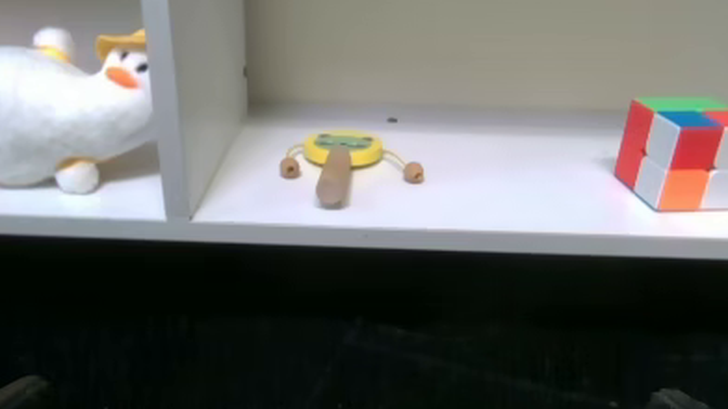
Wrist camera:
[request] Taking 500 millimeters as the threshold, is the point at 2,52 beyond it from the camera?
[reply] no
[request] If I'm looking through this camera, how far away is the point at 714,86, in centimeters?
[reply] 46.8 centimeters
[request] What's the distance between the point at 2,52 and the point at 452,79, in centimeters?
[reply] 30.0 centimeters
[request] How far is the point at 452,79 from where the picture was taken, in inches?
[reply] 18.4 inches
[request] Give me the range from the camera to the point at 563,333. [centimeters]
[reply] 38.5 centimeters
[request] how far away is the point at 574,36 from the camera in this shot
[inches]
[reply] 17.8 inches
